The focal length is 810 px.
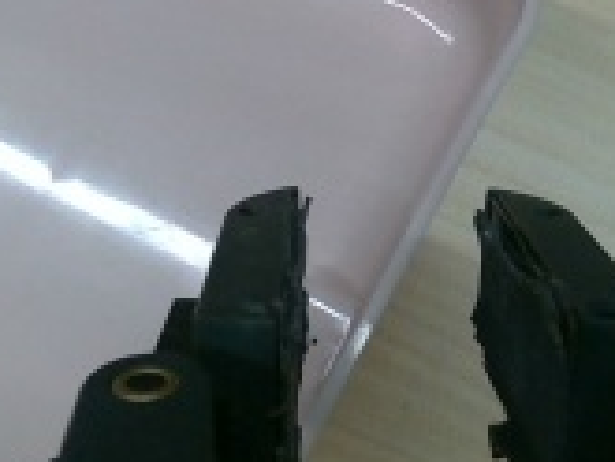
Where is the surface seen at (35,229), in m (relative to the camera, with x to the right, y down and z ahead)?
(-0.081, -0.001, 0.243)

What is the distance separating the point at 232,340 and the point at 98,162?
0.180m

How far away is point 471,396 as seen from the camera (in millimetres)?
214

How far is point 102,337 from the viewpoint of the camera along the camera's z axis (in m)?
0.230

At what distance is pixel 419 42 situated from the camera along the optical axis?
23.9cm

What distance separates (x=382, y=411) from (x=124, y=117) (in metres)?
0.115

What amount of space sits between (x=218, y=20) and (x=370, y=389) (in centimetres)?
12.0

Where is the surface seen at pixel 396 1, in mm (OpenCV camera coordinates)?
(27, -69, 241)

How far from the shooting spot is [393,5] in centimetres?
24.1

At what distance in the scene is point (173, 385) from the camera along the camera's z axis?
0.070 metres

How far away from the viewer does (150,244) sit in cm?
23.7

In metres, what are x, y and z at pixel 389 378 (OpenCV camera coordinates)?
(0.022, 0.039, 0.216)

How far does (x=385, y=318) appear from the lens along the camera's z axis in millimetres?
220

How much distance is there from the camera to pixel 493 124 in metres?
0.232

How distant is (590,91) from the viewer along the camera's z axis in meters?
0.232
